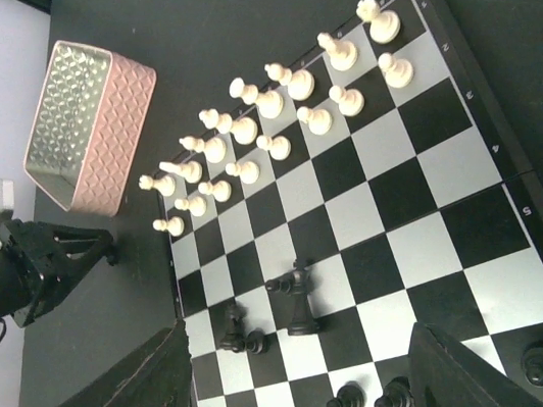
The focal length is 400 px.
* **distance camera to the spot at (196, 58):** 39 centimeters
* **the spot at (26, 44) distance from viewpoint:** 73 centimeters
* **depth order the spot at (33, 268) vs the spot at (125, 217) - farther:** the spot at (125, 217)
* **camera-nearest of the spot at (26, 239) and the spot at (527, 72):** the spot at (527, 72)
* **camera depth of the spot at (127, 129):** 43 centimeters
